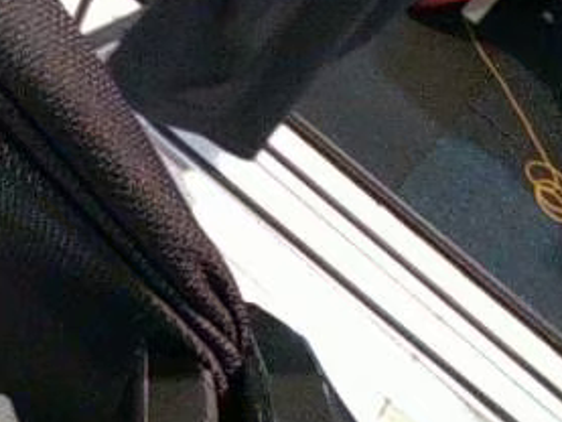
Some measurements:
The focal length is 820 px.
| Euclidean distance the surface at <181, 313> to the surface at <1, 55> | 3 cm |
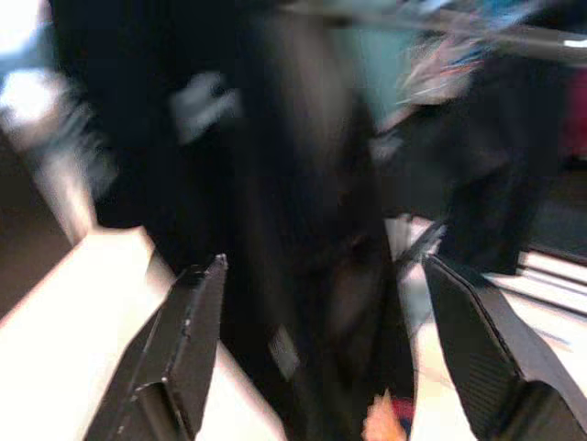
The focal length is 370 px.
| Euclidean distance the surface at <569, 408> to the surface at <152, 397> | 7 cm |
